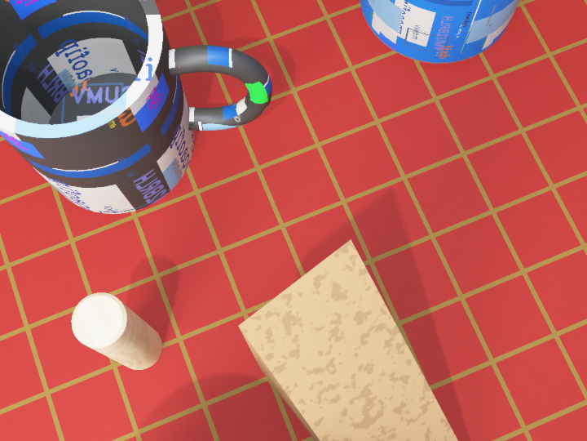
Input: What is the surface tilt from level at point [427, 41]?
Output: 90 deg
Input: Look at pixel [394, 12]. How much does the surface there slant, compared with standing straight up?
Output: 0 deg
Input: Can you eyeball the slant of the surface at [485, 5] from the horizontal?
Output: 90 deg
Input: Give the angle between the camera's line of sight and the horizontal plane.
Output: 73 deg
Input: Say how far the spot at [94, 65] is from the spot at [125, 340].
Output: 14.0 cm
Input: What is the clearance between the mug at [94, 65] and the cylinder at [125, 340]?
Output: 5.0 cm
